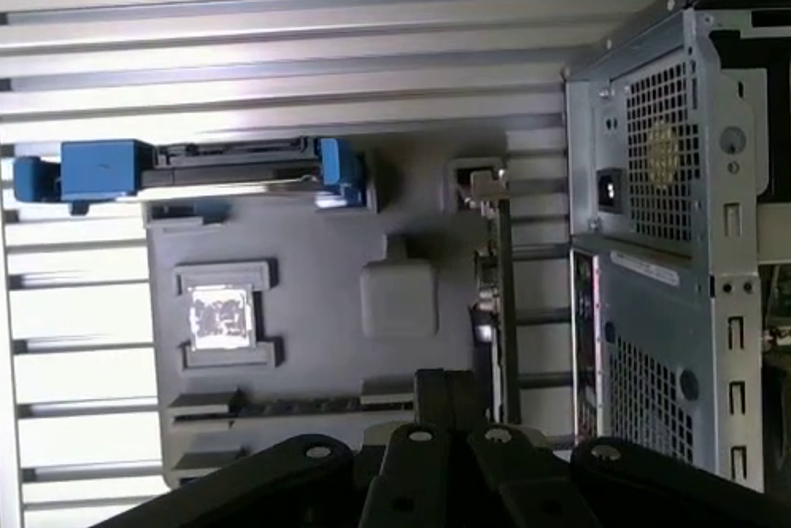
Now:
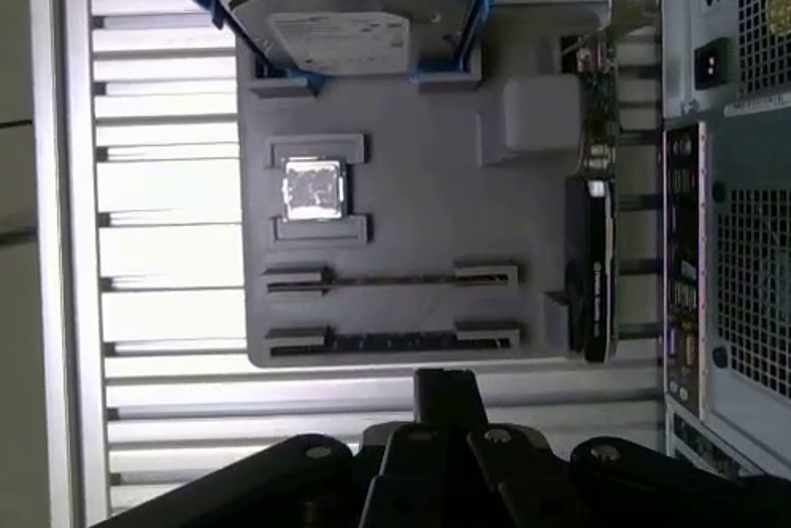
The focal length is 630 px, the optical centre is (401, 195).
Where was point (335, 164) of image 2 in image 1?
[242, 293]
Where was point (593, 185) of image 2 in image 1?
[481, 329]
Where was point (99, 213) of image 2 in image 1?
[13, 341]
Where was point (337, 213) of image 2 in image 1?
[245, 342]
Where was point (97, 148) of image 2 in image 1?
[10, 277]
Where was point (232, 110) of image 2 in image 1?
[141, 236]
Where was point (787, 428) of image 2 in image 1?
out of view
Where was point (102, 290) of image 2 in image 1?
[19, 417]
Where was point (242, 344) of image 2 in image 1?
[158, 464]
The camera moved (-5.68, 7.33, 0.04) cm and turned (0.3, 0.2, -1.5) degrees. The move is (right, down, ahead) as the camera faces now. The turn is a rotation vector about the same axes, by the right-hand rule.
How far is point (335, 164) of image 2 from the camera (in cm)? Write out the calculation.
Same point in image 1: (242, 293)
Lens distortion: small
With the camera's turn undone = (242, 293) rotated by (-0.3, -0.2, 1.5) degrees = (237, 292)
Disparity in y = 292 - 164 = 128 px
Pixels from centre = 292 - 195 = 97 px
Depth = (focal length * move down - pixels from centre * move ahead) / disparity = (630 * 7.33 - 97 * 0.04) / 128 = (4617.9 - 3.88) / 128 = 4614.02 / 128 = 36.0 cm
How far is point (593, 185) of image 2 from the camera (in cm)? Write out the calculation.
Same point in image 1: (481, 329)
Lens distortion: small
With the camera's turn undone = (481, 329) rotated by (-0.3, -0.2, 1.5) degrees = (475, 334)
Disparity in y = 334 - 185 = 149 px
Pixels from centre = 334 - 195 = 139 px
Depth = (focal length * move down - pixels from centre * move ahead) / disparity = (630 * 7.33 - 139 * 0.04) / 149 = (4617.9 - 5.56) / 149 = 4612.34 / 149 = 31.0 cm
